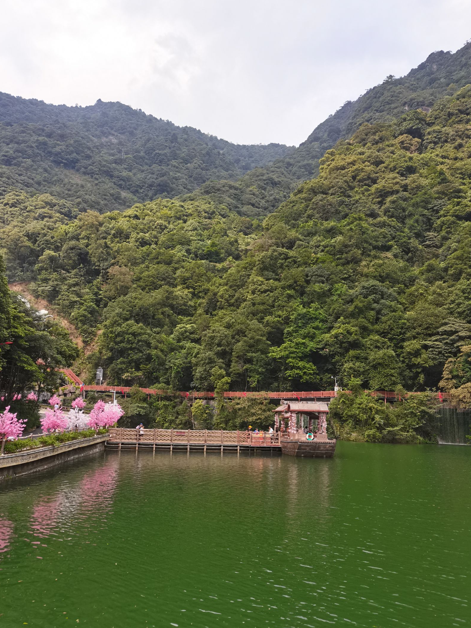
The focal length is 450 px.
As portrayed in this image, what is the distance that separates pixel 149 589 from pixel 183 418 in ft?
127

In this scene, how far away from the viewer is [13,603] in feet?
27.3

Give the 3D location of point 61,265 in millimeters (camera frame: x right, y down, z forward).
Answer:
(-28416, -8011, 73621)

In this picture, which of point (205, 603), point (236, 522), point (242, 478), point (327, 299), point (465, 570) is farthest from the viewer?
point (327, 299)

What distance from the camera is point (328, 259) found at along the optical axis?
59854 mm

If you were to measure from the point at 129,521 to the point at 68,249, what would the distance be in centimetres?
6556

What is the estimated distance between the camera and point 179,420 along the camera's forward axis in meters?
47.4

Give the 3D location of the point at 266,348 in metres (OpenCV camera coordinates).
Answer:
(3.32, 3.71, 48.92)

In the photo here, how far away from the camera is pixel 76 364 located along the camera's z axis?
199 ft

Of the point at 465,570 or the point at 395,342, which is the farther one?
the point at 395,342

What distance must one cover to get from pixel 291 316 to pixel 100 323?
97.3ft

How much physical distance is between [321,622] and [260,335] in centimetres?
4079

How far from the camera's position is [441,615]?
8716 millimetres

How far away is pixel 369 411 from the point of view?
42.3 metres

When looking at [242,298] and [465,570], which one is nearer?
[465,570]

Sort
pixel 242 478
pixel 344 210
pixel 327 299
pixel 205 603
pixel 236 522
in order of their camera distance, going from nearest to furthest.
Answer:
1. pixel 205 603
2. pixel 236 522
3. pixel 242 478
4. pixel 327 299
5. pixel 344 210

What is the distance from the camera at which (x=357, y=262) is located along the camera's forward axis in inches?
2346

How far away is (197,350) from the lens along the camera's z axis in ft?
164

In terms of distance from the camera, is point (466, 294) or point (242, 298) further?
point (242, 298)

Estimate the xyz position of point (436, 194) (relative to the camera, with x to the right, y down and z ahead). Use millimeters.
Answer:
(29918, -17905, 67912)

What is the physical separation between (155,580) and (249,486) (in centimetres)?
1186

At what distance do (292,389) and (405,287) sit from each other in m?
19.3

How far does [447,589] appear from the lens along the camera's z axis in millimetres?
9921
